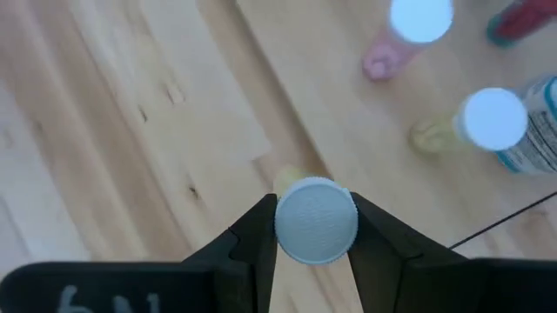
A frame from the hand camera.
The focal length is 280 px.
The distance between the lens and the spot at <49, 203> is 9.3 inches.
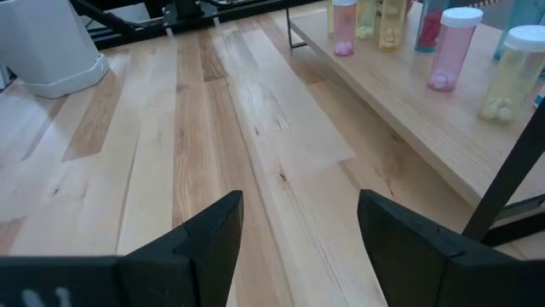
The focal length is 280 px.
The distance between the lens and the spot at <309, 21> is 16.9 inches.
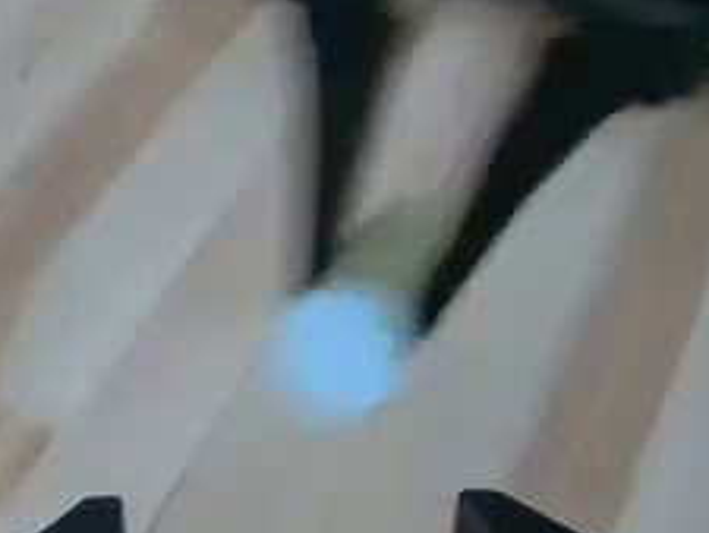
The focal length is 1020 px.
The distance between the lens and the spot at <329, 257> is 9.3 inches.
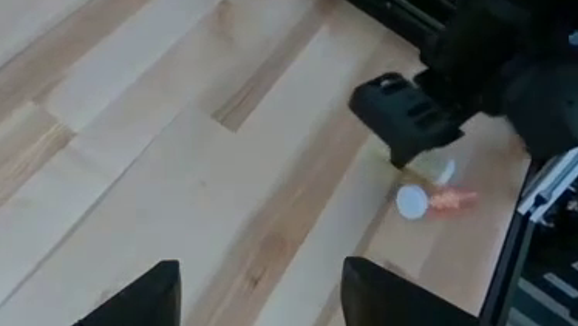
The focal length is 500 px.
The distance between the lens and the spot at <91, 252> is 12.1 inches.
